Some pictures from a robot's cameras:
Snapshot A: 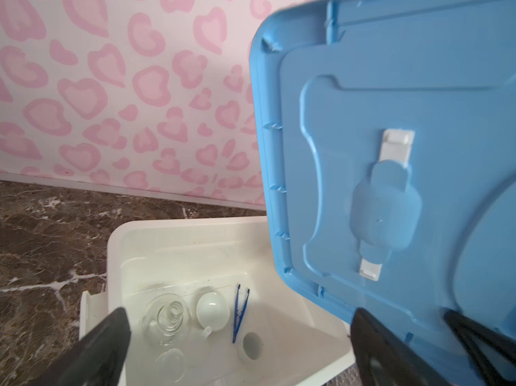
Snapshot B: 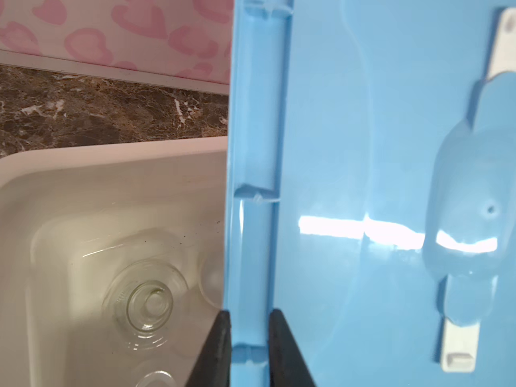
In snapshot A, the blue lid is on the right.
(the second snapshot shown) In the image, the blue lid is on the right.
